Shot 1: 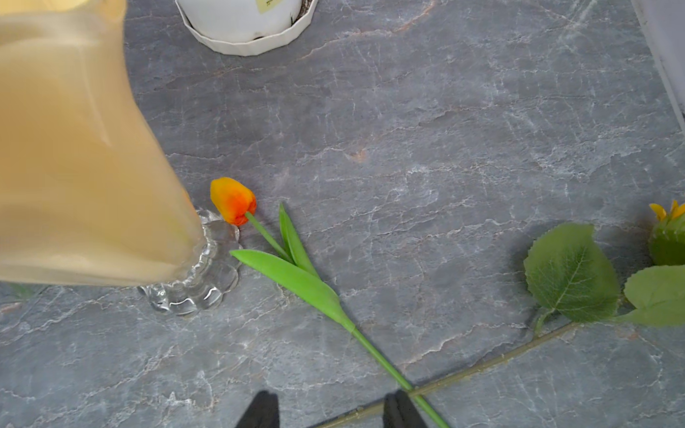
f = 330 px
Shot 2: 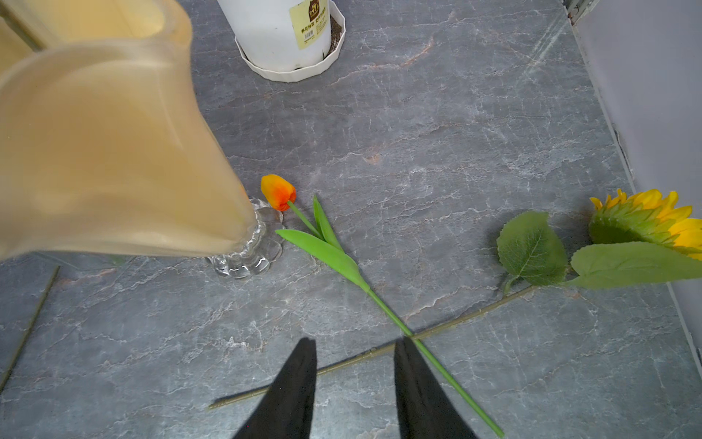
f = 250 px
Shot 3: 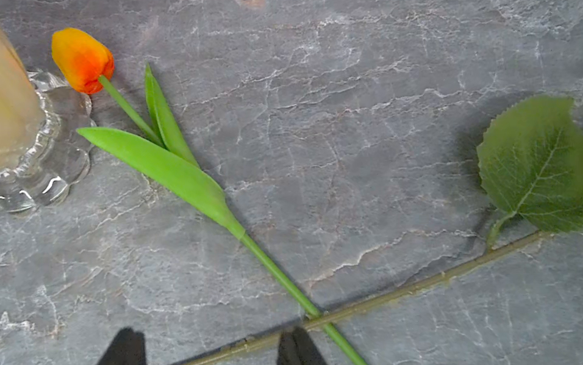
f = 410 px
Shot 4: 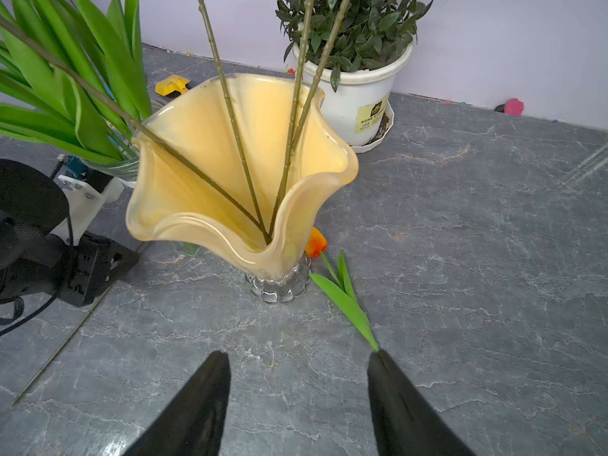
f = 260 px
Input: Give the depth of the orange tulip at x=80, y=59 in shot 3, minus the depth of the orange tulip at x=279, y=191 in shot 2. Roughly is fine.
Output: -2 in
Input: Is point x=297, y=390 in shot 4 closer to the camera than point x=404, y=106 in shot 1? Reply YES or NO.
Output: YES
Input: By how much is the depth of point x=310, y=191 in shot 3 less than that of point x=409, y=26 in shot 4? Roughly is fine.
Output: 2 in
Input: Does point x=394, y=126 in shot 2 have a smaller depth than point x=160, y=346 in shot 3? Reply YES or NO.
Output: NO
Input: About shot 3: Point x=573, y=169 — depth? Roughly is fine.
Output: approximately 11 in
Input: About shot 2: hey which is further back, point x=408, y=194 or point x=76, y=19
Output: point x=408, y=194
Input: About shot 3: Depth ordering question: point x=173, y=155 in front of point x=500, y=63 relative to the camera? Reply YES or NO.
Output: YES
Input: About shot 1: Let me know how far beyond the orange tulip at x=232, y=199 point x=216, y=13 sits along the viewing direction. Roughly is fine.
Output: approximately 2 in
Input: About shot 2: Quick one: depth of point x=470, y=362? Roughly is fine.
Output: approximately 9 in
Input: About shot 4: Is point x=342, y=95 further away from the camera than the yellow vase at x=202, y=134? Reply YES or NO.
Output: YES
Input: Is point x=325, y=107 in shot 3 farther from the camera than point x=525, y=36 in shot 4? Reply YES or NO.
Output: NO
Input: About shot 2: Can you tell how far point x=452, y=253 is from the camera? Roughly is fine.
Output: approximately 11 in
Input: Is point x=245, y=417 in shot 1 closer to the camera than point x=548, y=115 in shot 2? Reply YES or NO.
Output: YES
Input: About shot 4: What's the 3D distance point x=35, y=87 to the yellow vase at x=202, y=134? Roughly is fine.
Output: approximately 6 in
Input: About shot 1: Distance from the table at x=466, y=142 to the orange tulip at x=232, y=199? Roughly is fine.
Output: approximately 9 in
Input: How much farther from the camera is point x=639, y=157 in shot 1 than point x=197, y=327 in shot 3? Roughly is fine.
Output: 3 in
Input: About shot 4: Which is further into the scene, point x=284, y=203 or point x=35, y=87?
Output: point x=35, y=87
